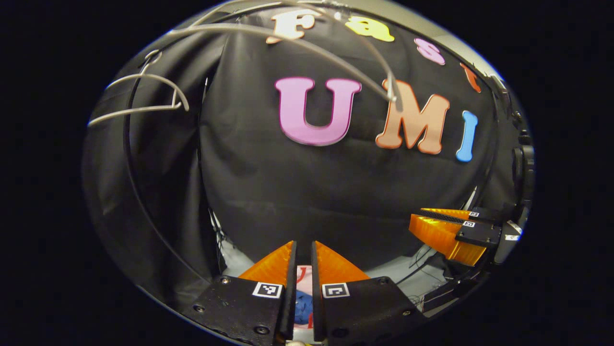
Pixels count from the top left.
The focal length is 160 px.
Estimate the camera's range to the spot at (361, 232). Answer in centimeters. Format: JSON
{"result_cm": 56.9}
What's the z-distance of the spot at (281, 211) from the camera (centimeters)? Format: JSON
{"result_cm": 55.3}
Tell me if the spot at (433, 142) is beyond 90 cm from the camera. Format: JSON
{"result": false}
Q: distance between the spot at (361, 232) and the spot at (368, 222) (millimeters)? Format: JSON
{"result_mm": 62}
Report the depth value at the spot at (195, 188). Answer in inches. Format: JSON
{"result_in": 19.8}
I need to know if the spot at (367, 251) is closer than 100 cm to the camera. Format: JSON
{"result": true}
